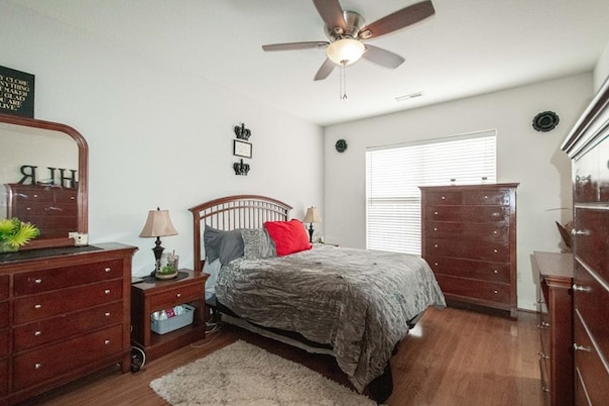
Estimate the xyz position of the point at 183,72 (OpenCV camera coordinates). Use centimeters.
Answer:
(-132, -142, 311)

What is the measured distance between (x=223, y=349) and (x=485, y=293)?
2949 mm

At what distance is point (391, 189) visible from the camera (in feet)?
15.2

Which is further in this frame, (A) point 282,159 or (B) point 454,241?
(A) point 282,159

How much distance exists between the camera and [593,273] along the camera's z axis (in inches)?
42.4

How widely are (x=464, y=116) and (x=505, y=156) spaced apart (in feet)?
2.42

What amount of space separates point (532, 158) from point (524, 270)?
136 centimetres

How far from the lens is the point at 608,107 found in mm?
896

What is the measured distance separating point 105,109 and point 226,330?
2.38 metres

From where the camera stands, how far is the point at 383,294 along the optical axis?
83.5 inches

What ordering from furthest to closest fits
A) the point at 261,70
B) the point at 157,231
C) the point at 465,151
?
the point at 465,151 > the point at 261,70 > the point at 157,231

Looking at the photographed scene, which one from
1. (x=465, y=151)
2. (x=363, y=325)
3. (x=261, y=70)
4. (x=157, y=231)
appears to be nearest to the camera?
(x=363, y=325)

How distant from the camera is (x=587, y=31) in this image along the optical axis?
7.78 ft

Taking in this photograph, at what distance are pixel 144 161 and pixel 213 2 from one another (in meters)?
1.57

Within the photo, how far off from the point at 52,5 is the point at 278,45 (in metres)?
1.70

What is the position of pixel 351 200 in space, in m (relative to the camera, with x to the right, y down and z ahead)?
(0.82, -0.04, 5.03)

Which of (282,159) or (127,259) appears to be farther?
(282,159)

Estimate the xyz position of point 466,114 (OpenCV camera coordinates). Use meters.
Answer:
(2.18, -1.19, 3.91)

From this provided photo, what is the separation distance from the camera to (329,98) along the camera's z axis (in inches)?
153

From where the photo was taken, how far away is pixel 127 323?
2.17 metres

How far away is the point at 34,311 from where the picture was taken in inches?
68.8

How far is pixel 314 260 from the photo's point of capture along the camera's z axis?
9.69 feet

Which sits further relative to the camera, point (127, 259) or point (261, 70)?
point (261, 70)
